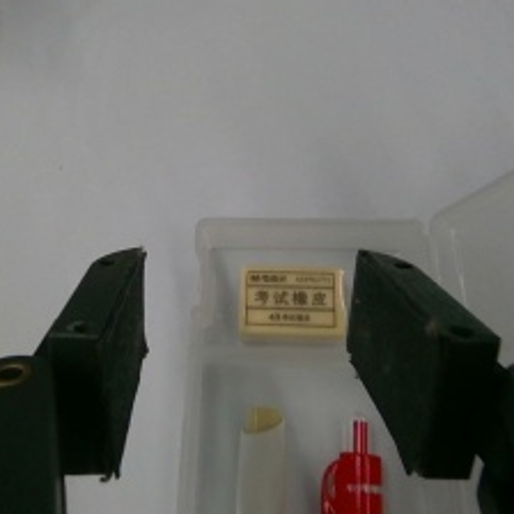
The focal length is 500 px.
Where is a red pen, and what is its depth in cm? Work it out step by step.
Location: (349, 480)
Opposite edges: (324, 472), (382, 472)
Apparent size = 382 - 324 = 58 px
Physical size ≈ 1.5 cm
Depth = focal length × physical size / apparent size = 500 × 1.5 / 58 = 12.9 cm
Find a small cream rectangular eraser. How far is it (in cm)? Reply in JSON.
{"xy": [294, 304], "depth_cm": 15.3}
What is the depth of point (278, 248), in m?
0.18
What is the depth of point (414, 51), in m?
0.20
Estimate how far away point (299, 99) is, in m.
0.20
